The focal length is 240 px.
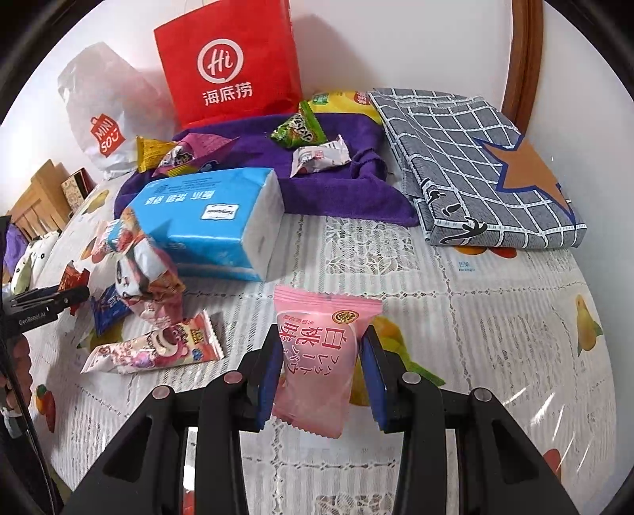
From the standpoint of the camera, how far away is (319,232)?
0.220m

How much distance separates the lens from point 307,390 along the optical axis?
10.0 centimetres

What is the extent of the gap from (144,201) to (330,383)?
0.717ft

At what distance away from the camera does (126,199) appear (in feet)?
0.787

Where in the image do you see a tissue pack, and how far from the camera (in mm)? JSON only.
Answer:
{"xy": [210, 222], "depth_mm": 154}

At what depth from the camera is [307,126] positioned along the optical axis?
290 millimetres

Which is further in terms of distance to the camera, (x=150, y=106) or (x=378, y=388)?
(x=150, y=106)

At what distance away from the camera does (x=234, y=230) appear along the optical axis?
14.9 centimetres

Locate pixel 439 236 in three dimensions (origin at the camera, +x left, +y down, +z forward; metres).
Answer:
(-0.099, -0.027, 0.188)

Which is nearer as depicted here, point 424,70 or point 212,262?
point 212,262

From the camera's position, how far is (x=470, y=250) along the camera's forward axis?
0.199m

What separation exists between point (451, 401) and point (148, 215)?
233 millimetres

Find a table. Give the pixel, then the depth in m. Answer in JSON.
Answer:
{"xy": [495, 317], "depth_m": 0.158}

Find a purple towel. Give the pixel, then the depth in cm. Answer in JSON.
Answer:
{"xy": [336, 191], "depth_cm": 21.1}

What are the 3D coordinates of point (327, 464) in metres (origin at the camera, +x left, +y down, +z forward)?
(-0.003, 0.115, 0.109)

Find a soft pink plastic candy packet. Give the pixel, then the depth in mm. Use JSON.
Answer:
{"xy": [317, 357], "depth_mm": 101}

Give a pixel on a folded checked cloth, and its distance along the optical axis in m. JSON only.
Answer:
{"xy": [476, 166], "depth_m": 0.248}

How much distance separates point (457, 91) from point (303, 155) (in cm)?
41.3

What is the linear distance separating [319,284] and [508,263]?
0.605 feet

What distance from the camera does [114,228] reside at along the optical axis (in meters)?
0.167

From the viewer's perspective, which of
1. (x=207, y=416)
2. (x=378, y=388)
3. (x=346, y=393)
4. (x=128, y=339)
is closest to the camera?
(x=207, y=416)

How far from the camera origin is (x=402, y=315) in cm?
16.8

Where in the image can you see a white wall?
(396, 43)
